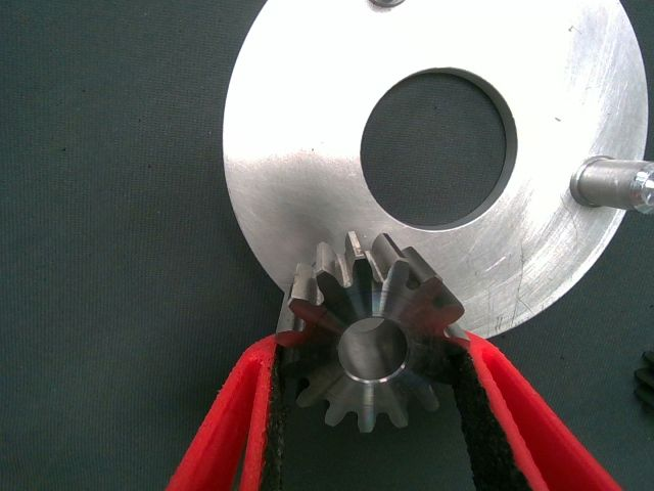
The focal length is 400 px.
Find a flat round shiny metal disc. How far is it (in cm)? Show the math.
Location: (307, 174)
Opposite edges: (224, 168), (576, 168)
Size in pixels = 576 − 224 = 352 px
Physical size ≈ 10.9 cm
Distance from the camera = focal length × physical size ÷ size in pixels = 400 × 10.9 ÷ 352 = 12.4 cm
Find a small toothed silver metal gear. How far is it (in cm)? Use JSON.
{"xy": [370, 331], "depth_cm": 9.1}
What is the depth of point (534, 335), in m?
0.15
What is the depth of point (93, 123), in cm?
11.9
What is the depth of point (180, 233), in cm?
12.8
